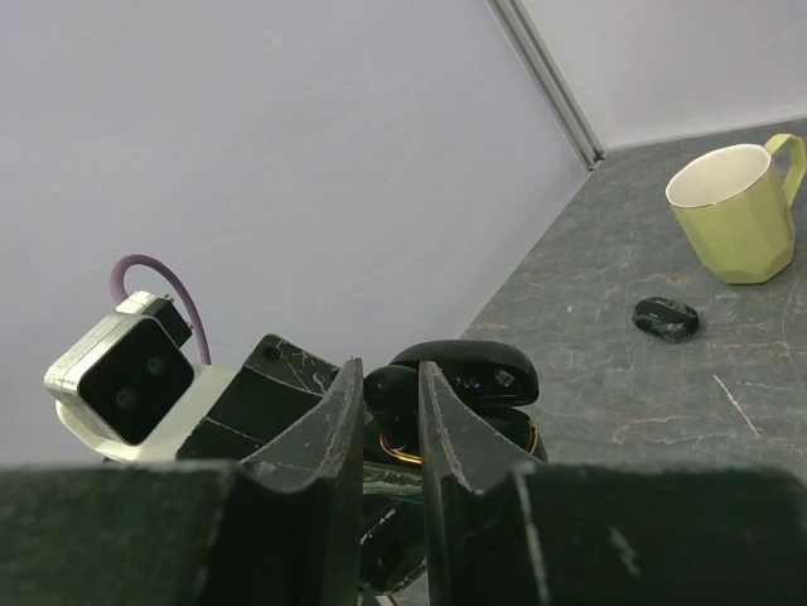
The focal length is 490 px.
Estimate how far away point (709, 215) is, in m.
0.413
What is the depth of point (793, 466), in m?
0.340
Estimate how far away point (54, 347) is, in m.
0.551
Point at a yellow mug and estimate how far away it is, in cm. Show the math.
Position in the image: (729, 196)
Edge pixels: (729, 146), (763, 282)
Span in the image = √((763 - 729)² + (282 - 146)²) = 140 px
Real span ≈ 12.7 cm
Distance from the camera = focal length × real span / span in the image = 490 × 12.7 / 140 = 44.5 cm
